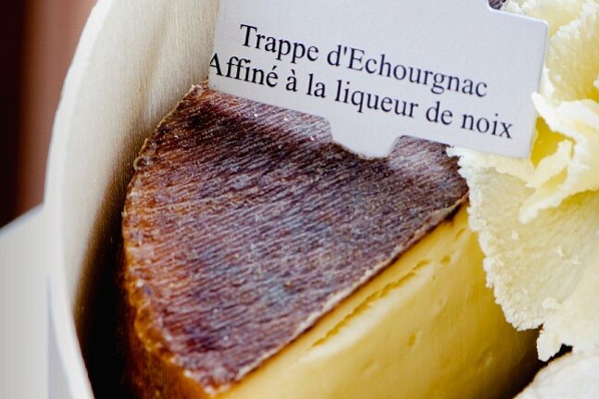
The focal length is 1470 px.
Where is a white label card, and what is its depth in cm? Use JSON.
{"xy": [380, 40], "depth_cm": 23.5}
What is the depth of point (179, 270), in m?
0.228
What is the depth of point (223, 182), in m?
0.244
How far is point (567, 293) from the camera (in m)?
0.235
